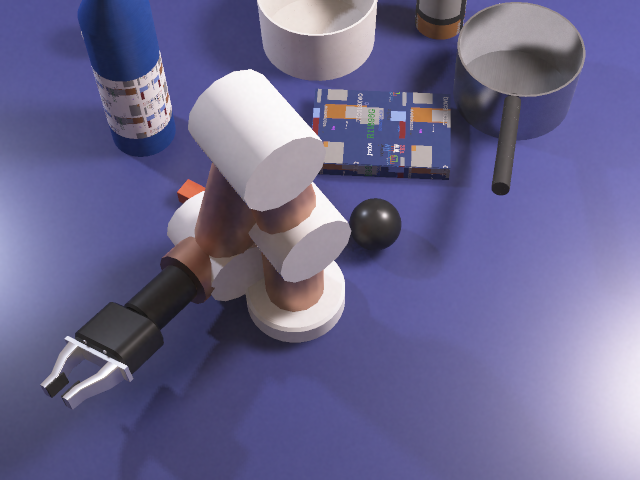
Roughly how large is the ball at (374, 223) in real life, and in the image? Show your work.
True size ≈ 6.4 cm
Edges: (356, 242), (392, 206)
Apparent size = √((392 - 356)² + (242 - 206)²) = 51 px
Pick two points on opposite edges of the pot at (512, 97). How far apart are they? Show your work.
True size ≈ 16.0 cm
Edges: (454, 78), (565, 115)
Apparent size = √((565 - 454)² + (115 - 78)²) = 117 px
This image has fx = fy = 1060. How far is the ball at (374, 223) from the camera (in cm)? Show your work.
Depth = focal length · true size / apparent size = 1060 · 6.4 / 51 = 133.0 cm
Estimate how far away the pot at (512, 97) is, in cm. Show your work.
Depth = focal length · true size / apparent size = 1060 · 16.0 / 117 = 145.0 cm
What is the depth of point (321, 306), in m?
1.284
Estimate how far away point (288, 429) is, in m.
1.237
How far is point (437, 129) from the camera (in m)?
1.439
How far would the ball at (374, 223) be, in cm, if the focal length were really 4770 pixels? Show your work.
Depth = focal length · true size / apparent size = 4770 · 6.4 / 51 = 598.6 cm
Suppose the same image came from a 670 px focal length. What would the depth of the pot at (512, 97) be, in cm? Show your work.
Depth = focal length · true size / apparent size = 670 · 16.0 / 117 = 91.6 cm
